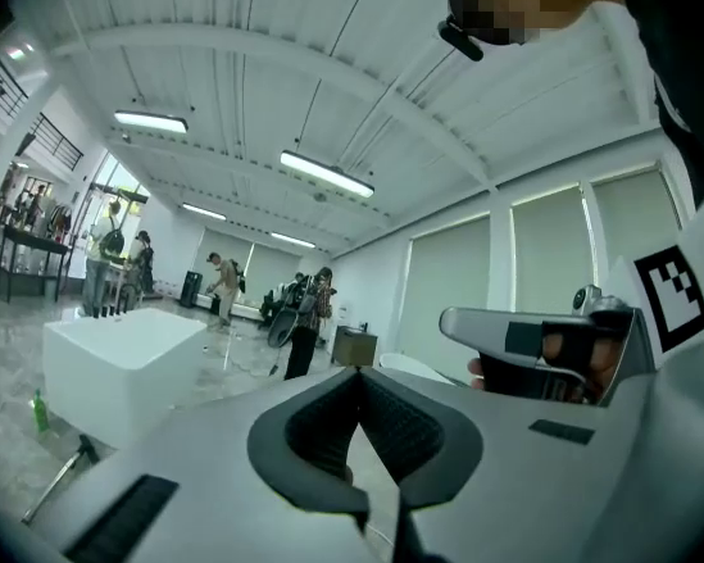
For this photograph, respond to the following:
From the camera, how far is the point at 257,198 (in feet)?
12.05

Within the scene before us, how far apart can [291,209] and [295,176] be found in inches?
52.35

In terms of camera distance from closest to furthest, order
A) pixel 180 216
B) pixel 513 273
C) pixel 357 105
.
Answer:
pixel 357 105 → pixel 513 273 → pixel 180 216

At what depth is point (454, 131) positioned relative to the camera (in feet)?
4.81

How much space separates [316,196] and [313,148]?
2.170 ft

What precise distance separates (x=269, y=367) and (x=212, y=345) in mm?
1078

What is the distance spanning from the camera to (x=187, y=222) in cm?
414.8

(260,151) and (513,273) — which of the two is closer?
(513,273)

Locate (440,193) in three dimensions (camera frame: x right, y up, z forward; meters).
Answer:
(1.261, 1.260, 2.466)

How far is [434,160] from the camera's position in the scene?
1.93m

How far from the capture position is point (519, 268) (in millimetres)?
1621

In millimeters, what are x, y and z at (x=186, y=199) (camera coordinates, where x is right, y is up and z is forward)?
(-3941, 1915, 3585)

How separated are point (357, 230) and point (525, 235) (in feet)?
11.38

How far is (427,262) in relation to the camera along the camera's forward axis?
2.89m

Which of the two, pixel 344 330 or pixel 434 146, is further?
pixel 344 330

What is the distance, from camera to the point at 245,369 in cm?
233.4

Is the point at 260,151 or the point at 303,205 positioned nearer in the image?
the point at 260,151

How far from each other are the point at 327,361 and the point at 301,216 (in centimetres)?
322.2

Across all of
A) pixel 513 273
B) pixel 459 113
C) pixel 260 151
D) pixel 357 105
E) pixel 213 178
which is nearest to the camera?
pixel 459 113

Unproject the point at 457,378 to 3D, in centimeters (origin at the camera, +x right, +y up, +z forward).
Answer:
(122.1, -115.2, 197.7)

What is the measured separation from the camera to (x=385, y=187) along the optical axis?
266.7 cm

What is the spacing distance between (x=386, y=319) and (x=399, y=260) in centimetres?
105.8

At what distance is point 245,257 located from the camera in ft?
15.58
